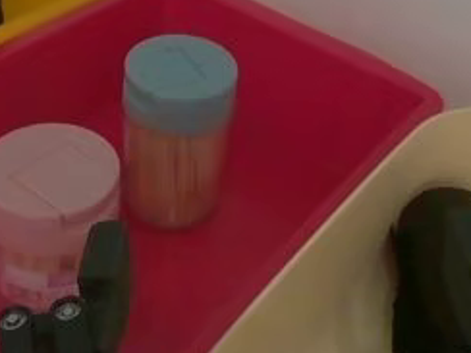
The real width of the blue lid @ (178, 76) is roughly 4.7 cm.
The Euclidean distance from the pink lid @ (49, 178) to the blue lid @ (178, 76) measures 8.1 cm.
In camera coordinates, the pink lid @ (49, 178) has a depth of 26.8 cm.
